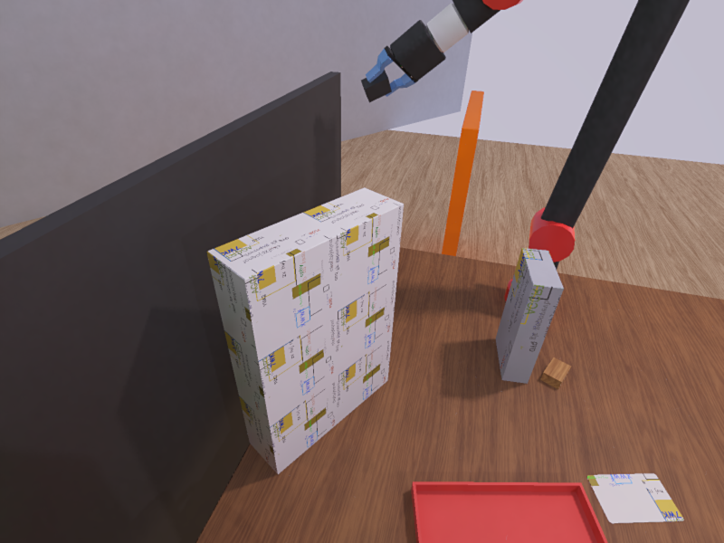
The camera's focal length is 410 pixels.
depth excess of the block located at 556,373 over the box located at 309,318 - 7.9 in.
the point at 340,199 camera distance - 17.7 in.
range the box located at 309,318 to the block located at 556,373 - 16.0 in.
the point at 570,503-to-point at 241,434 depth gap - 5.5 in.
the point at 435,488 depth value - 18.6 in.
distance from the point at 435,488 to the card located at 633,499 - 9.1 in.
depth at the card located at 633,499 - 18.8 in.
